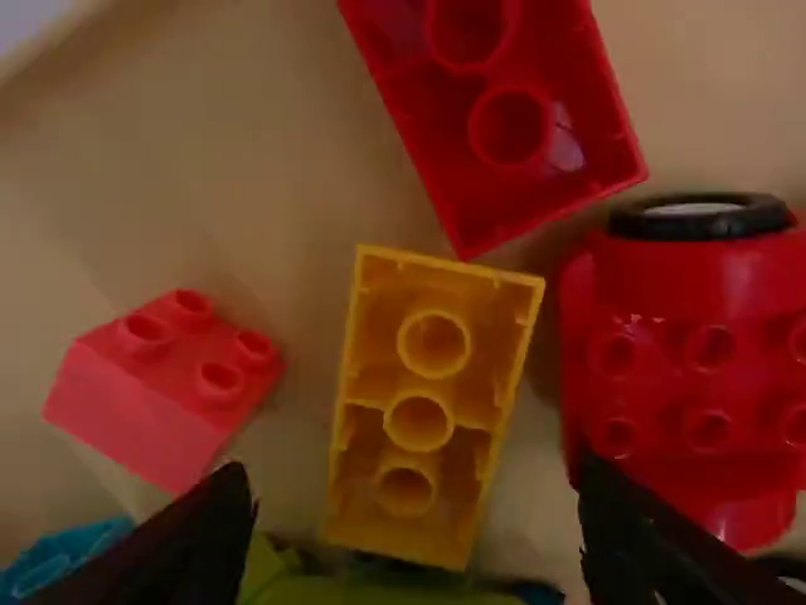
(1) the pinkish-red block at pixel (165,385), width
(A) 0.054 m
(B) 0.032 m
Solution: B
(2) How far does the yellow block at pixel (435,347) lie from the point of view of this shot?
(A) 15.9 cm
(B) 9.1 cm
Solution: B
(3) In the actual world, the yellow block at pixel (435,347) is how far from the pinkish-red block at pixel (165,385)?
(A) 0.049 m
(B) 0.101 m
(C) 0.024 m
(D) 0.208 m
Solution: A
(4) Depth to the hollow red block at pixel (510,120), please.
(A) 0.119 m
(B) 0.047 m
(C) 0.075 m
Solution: C
